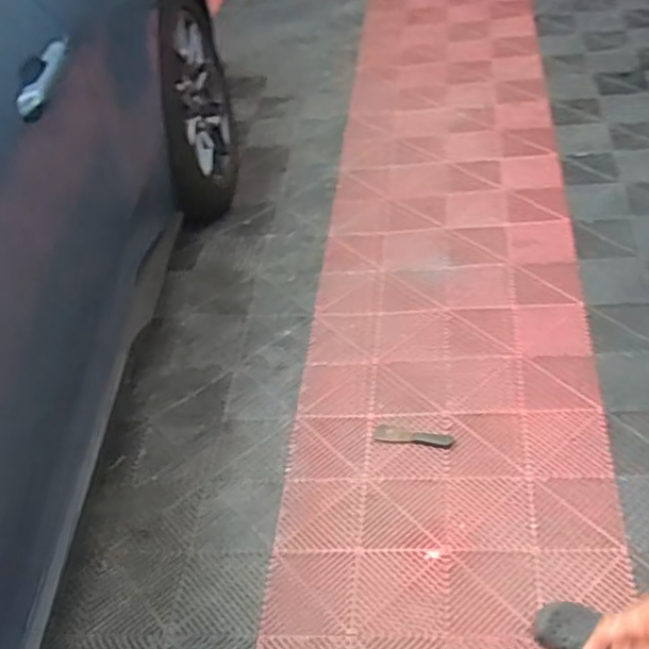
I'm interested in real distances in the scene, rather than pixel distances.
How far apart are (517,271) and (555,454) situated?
73.5cm

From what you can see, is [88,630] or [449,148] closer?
[88,630]

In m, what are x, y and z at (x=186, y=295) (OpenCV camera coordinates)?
(-0.422, -0.072, 2.294)

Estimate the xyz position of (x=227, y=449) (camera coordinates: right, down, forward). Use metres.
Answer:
(-0.246, 0.338, 1.801)

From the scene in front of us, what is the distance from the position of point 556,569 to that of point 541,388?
0.532 m

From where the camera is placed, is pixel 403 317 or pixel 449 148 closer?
pixel 403 317

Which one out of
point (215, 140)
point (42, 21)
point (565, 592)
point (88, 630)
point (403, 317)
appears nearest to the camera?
point (565, 592)

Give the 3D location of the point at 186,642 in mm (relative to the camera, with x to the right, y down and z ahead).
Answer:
(-290, 681, 1409)

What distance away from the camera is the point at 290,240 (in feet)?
8.087

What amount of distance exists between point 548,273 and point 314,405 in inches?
34.06

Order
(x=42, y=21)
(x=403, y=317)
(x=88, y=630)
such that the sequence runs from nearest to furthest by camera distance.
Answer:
(x=88, y=630), (x=42, y=21), (x=403, y=317)

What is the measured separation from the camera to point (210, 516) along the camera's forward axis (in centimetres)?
166.0

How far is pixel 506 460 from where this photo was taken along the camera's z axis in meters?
1.625

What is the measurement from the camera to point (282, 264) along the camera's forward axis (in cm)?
238.5

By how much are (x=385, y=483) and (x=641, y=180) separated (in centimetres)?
155.4

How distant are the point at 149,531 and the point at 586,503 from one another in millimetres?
1057

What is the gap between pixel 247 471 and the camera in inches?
68.19

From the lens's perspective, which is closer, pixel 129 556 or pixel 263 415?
pixel 129 556

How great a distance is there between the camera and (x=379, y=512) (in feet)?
5.135

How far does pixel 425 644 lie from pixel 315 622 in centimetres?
23.8

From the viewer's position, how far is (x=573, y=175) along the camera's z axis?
2501 mm

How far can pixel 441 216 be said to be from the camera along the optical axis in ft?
8.029

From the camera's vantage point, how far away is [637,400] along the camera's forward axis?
169.8 cm
